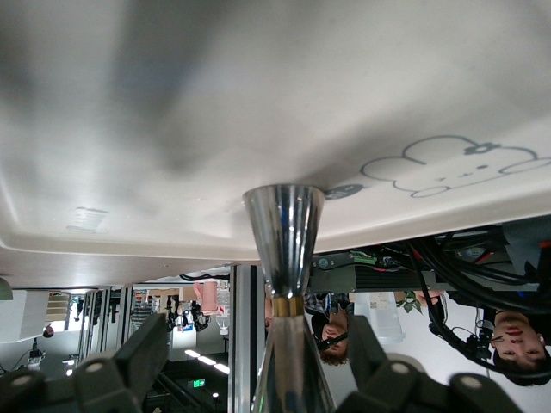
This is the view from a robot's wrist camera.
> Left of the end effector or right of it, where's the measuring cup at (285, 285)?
Looks like right.
